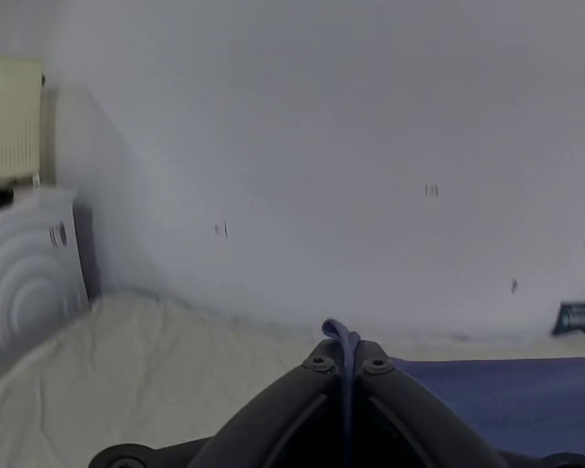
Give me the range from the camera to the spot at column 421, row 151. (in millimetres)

around 820 millimetres

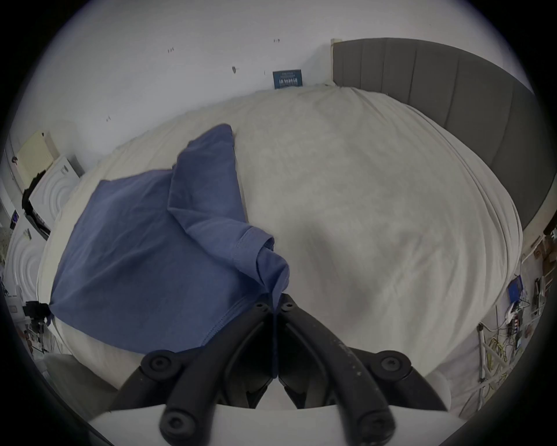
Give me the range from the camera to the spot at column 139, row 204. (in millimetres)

around 203 millimetres

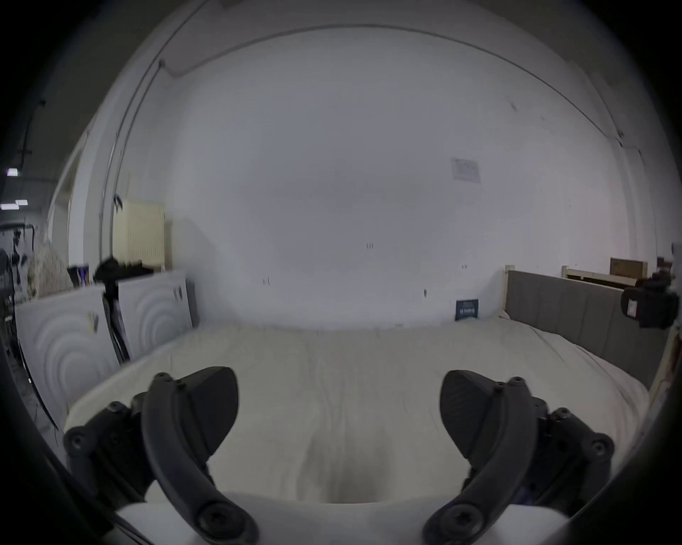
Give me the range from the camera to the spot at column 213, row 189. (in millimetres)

around 1168 millimetres

